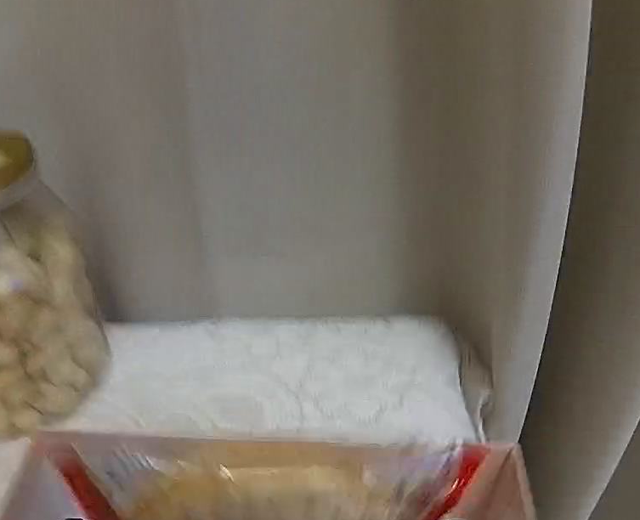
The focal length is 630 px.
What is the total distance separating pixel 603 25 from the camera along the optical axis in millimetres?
271

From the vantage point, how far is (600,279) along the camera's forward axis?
0.334 meters

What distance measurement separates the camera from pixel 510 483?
229mm

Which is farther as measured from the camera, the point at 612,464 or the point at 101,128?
the point at 612,464

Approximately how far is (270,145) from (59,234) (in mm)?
124

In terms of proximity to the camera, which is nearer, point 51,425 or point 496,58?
point 496,58

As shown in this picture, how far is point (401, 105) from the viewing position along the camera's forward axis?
0.350m

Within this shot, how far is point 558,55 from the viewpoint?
0.853 feet

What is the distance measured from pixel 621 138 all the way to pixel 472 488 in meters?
0.187

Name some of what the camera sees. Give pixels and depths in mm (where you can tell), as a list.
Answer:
- white lace tablecloth [281, 366]
- pink box [512, 482]: 228 mm

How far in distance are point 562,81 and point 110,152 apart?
0.779 ft

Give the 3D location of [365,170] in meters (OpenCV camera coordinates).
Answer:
(0.027, -0.053, 0.373)

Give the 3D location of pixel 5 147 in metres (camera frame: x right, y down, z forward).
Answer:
(-0.165, -0.066, 0.307)

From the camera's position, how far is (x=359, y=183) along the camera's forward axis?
37.7 centimetres

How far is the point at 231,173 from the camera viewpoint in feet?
1.162

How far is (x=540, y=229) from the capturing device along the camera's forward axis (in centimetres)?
31.1

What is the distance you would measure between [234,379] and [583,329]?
21.0 centimetres

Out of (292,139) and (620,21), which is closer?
(620,21)
